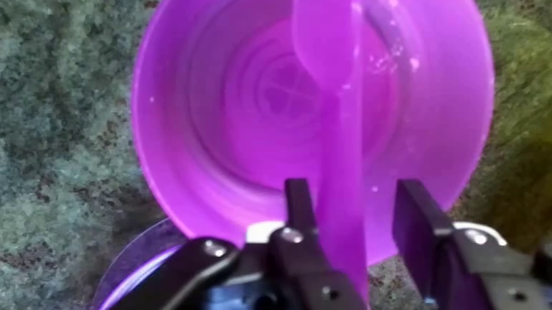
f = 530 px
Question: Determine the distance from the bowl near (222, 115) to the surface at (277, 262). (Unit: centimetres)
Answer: 10.2cm or so.

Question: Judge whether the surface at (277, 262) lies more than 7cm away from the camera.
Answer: yep

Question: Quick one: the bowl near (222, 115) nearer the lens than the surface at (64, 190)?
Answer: yep

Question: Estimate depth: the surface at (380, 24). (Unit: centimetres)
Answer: Somewhere near 19.4cm.

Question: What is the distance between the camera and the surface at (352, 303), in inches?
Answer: Depth: 3.7in.

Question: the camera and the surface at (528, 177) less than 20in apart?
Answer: yep

